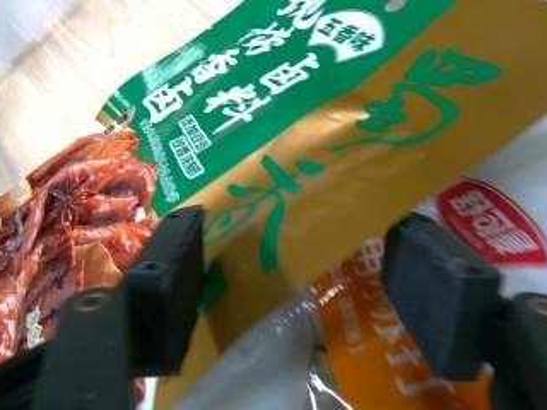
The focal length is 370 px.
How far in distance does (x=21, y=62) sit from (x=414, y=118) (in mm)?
240

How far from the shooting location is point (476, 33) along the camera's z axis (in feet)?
0.392

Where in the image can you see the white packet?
[511, 222]

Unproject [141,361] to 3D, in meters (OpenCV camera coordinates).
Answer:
(-0.025, 0.030, 0.069)

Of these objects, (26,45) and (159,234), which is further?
(26,45)

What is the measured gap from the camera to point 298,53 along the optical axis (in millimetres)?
158

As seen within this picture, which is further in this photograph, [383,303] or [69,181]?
[69,181]

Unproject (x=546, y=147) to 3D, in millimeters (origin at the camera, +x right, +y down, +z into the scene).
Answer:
(90, -19, 126)

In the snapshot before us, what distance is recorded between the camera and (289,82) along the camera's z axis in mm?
147

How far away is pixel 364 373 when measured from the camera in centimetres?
10.0

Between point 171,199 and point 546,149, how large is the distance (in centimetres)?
12.7

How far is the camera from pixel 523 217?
0.381 ft

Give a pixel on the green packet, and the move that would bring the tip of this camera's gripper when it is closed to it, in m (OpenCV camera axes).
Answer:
[281,110], offset (-0.001, -0.042, 0.025)

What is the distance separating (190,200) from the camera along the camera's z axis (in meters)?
0.126

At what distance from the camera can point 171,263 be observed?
0.231ft

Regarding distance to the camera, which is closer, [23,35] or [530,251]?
[530,251]

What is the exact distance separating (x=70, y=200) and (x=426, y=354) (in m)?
0.148

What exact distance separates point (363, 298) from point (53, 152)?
179 millimetres

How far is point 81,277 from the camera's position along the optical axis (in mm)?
127
